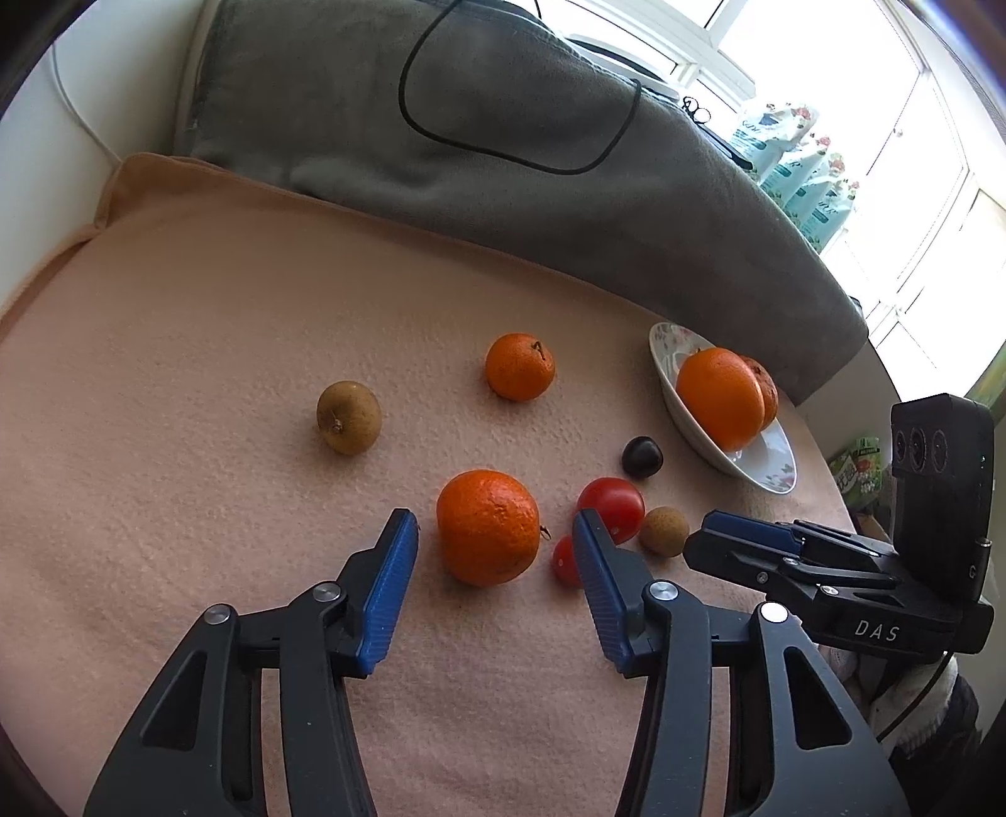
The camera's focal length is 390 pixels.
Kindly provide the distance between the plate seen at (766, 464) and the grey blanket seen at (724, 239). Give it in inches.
7.9 inches
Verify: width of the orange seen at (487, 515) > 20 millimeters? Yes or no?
yes
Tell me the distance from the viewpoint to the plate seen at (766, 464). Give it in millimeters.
270 millimeters
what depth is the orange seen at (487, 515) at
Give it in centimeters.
11.7 centimeters
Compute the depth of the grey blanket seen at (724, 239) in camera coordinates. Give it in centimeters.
27.7 centimeters
